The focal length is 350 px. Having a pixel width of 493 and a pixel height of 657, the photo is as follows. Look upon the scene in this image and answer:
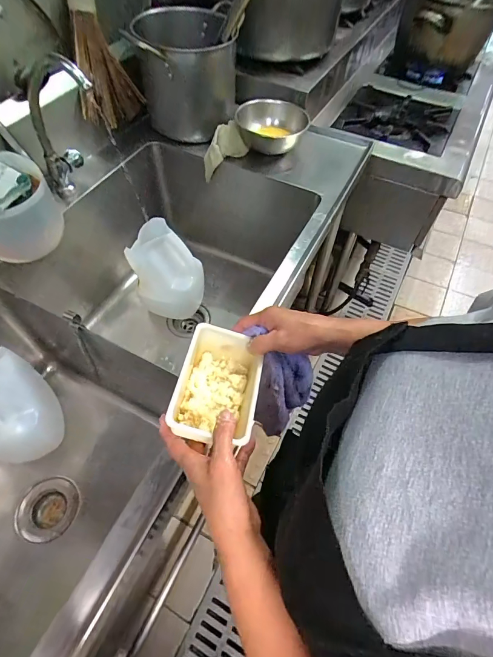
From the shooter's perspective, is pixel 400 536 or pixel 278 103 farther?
pixel 278 103

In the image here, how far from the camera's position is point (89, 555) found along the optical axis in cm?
65.5

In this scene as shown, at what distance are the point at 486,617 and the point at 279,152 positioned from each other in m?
0.88

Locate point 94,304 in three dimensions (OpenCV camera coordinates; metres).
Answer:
(-0.413, -0.065, 0.959)

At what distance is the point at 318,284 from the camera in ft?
4.77

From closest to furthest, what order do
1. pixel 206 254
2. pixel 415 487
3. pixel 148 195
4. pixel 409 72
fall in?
pixel 415 487 → pixel 148 195 → pixel 206 254 → pixel 409 72

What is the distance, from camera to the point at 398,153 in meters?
0.94

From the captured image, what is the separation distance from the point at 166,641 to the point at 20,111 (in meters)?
1.35

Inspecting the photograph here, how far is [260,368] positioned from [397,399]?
208 mm

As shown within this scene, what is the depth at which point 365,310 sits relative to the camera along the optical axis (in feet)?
5.42

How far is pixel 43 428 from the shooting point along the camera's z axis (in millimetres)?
688

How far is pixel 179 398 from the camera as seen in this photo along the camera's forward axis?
42.7 cm

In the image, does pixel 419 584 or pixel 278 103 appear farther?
pixel 278 103

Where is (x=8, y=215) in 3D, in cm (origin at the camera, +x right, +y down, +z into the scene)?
(-37.1, -17.7, 55.1)

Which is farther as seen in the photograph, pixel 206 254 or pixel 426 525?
pixel 206 254

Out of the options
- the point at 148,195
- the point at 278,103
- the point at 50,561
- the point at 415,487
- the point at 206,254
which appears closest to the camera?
the point at 415,487

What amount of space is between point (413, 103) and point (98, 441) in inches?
54.94

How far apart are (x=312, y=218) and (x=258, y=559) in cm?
61.5

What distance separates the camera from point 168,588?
1.06 m

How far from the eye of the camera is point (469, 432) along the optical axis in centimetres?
19.2

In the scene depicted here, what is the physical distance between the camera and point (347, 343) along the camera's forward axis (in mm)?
416

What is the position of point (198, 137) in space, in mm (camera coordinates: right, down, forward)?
(-123, -488, 904)

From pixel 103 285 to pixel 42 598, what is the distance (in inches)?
26.57
